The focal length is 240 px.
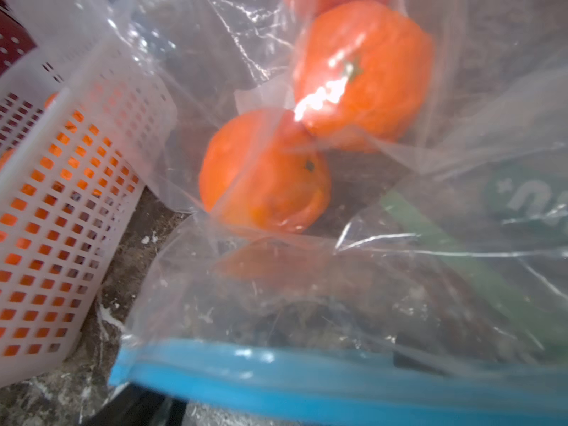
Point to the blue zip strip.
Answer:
[323, 372]

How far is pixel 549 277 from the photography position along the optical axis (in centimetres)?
10.8

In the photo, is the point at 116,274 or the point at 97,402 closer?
the point at 97,402

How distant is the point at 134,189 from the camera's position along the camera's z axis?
0.836ft

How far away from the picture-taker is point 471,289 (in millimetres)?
119

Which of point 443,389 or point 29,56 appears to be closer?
point 443,389

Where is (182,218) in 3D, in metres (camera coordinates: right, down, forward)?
(-0.096, 0.005, 0.233)

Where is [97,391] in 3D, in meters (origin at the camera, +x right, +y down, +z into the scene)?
(-0.142, 0.128, 0.190)

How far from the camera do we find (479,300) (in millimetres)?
116

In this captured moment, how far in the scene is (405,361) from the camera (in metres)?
0.086

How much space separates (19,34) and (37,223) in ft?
1.245

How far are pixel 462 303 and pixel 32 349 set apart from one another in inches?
11.33

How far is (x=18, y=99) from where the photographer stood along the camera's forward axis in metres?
0.336

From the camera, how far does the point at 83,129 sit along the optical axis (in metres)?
0.198

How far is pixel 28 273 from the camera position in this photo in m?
0.176

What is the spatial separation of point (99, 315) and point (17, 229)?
96mm

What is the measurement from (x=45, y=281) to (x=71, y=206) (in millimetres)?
55

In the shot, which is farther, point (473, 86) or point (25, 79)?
point (25, 79)
